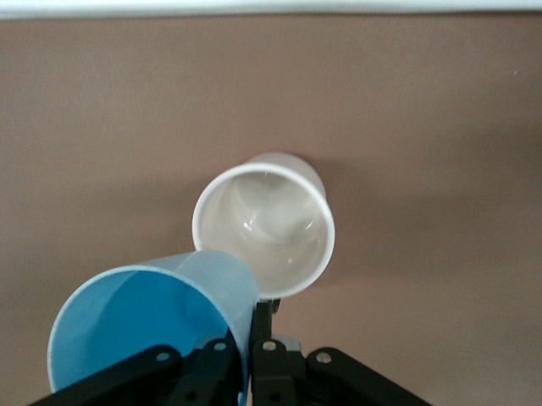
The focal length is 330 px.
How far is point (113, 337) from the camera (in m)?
0.15
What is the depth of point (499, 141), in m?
0.25
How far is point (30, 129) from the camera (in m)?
0.31
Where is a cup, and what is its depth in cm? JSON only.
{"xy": [264, 213], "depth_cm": 29.2}
